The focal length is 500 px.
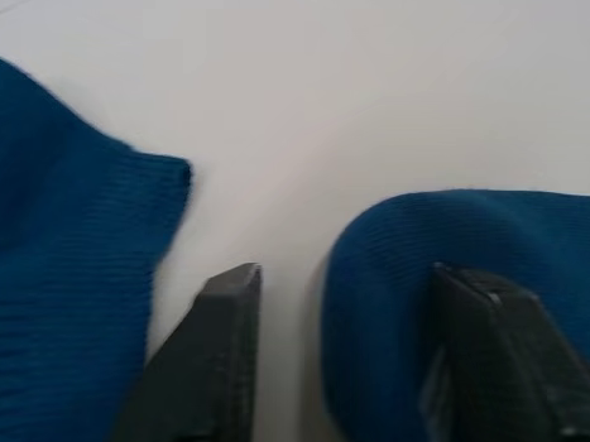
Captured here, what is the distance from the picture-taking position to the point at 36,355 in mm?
87

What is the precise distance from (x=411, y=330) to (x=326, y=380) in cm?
1.8

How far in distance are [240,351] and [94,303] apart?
0.133ft

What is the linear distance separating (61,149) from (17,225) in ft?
0.068

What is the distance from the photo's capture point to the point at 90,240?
0.104 m

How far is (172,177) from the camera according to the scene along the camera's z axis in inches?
4.55

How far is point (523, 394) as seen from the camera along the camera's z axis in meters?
0.060

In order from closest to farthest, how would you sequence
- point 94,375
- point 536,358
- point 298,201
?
1. point 536,358
2. point 94,375
3. point 298,201

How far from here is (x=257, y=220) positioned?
0.119 m

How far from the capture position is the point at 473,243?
0.098 meters

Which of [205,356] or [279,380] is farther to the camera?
[279,380]

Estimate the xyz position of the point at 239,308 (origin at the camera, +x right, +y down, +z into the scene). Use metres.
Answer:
(-0.008, 0.013, 0.073)

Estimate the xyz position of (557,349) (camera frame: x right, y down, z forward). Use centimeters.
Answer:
(3.4, 1.7, 6.3)

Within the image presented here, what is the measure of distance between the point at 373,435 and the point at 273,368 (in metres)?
0.026

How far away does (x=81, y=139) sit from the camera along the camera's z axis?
0.384 feet

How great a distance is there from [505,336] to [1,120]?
4.28 inches

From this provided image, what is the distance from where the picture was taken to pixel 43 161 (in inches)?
4.40

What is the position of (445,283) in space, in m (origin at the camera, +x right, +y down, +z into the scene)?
(0.026, 0.011, 0.084)

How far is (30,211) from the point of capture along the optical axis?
10.6cm

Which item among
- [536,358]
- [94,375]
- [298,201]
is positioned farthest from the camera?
[298,201]

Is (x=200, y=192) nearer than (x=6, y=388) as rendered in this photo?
No

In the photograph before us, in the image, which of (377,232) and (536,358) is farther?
(377,232)
